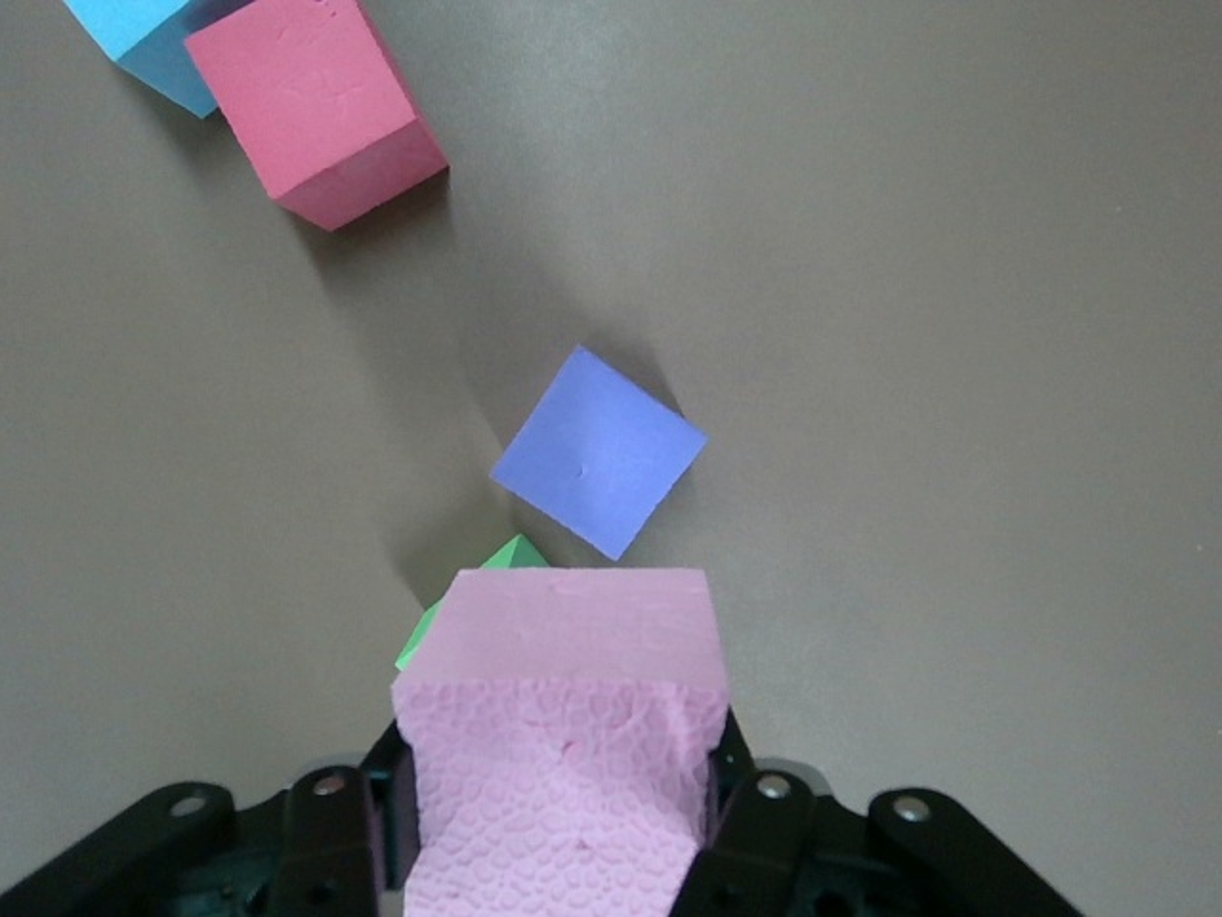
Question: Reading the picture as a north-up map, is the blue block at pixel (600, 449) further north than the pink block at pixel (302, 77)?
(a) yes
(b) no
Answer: (b)

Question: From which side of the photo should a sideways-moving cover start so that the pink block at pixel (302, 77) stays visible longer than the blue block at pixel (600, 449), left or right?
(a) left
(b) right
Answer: (b)

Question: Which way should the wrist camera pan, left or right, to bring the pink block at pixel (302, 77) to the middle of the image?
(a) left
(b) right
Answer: (a)

